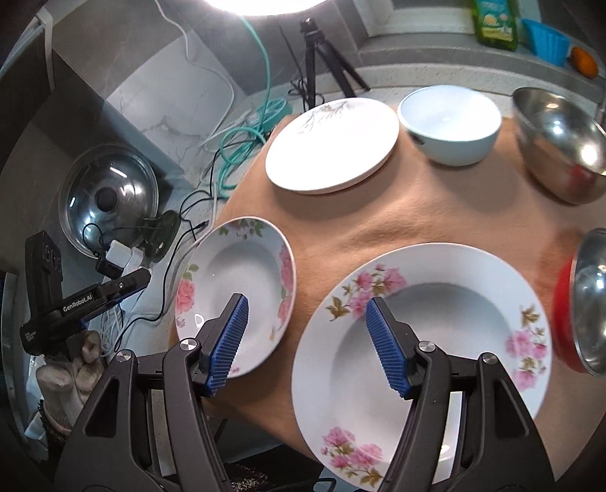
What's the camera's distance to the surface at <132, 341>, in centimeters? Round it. 38 centimeters
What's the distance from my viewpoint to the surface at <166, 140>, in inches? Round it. 17 inches
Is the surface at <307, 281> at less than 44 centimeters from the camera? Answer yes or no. yes
